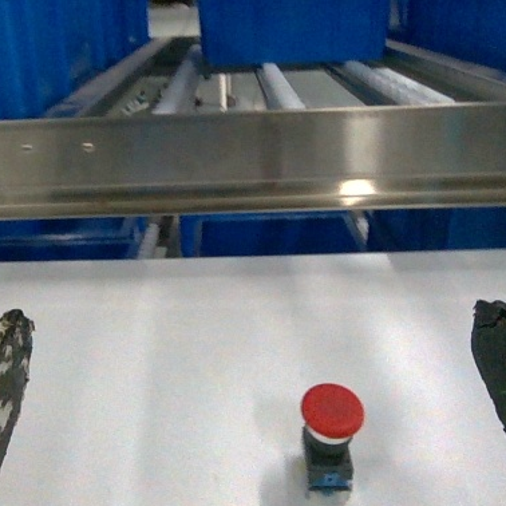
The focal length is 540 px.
the red cap seen at 333,411 breadth: 3.7 cm
the red cap seen at 333,411 observed depth: 32.7 cm
